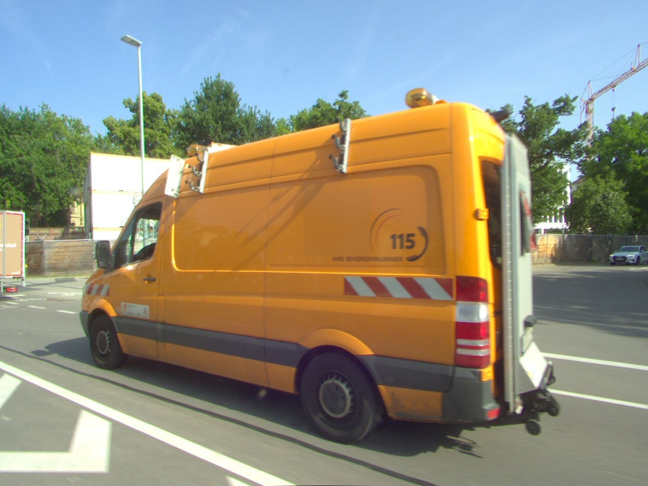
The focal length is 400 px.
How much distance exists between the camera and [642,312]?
10.0 meters

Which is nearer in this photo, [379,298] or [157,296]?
[379,298]

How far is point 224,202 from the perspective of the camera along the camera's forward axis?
400 cm

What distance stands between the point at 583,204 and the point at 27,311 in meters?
51.1

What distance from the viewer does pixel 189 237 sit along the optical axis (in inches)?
167

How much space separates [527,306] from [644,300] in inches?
529

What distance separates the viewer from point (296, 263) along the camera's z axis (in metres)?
3.42

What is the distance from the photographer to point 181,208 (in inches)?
173

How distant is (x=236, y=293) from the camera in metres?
3.75

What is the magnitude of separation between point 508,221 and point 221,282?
2.59 metres

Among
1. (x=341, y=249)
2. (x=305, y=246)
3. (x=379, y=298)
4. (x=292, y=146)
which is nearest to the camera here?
(x=379, y=298)

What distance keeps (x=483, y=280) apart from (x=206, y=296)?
2646 mm

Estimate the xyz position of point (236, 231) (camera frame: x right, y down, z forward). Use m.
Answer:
(-0.85, -0.10, 3.84)

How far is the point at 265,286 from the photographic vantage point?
356cm

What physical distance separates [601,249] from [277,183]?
38.5 metres

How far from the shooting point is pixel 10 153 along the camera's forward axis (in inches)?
1459

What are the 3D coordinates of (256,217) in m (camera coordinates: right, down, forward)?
(-0.64, -0.23, 3.72)

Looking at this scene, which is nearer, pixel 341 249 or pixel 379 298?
pixel 379 298

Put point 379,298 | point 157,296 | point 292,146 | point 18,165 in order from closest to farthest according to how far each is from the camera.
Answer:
point 379,298 < point 292,146 < point 157,296 < point 18,165

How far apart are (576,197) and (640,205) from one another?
50.6ft

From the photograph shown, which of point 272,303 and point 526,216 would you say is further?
point 272,303

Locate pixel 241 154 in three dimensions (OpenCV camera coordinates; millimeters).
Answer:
(-821, -849, 3971)

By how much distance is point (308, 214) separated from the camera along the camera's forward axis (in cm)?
340
